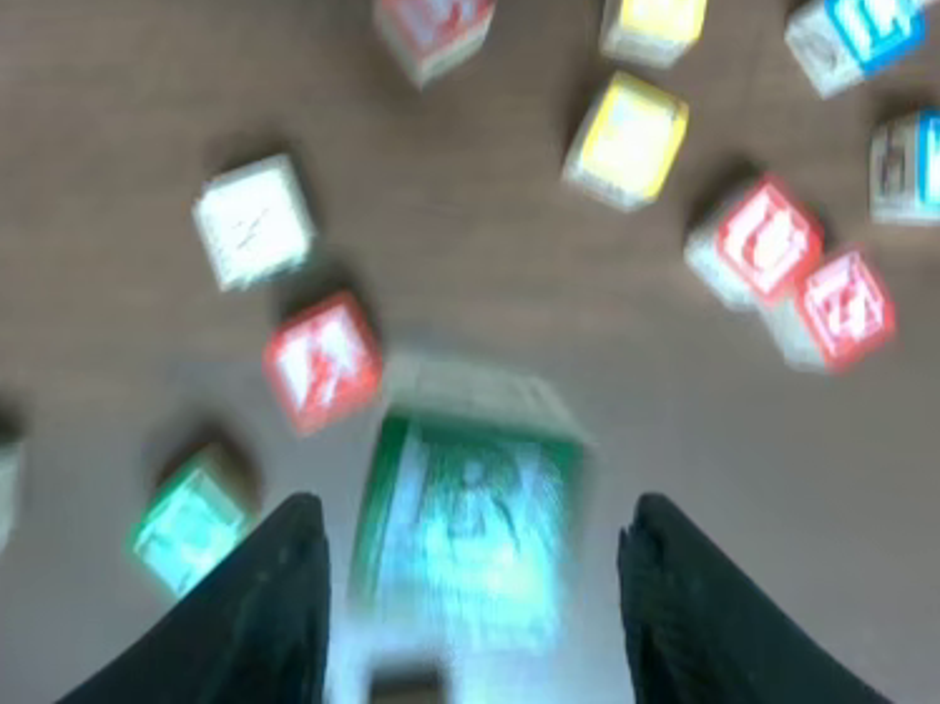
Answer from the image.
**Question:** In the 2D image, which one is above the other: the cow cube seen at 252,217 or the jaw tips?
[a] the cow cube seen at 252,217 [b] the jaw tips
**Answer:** a

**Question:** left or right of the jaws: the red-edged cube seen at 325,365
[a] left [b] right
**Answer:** a

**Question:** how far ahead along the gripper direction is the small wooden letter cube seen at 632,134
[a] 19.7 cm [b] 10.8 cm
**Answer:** a

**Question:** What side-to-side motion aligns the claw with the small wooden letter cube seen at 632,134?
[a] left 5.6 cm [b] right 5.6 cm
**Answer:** b

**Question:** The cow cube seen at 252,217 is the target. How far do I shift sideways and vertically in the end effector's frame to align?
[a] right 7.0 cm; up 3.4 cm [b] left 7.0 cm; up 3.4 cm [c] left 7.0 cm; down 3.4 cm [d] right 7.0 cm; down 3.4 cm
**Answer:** c

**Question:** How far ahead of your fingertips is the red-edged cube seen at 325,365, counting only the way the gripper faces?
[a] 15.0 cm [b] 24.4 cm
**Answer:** a

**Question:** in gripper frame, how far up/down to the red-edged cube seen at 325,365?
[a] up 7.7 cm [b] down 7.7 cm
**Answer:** b

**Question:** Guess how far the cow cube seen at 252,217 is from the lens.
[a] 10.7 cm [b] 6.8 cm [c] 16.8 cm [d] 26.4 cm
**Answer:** d

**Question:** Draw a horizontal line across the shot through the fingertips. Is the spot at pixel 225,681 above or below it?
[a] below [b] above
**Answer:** a

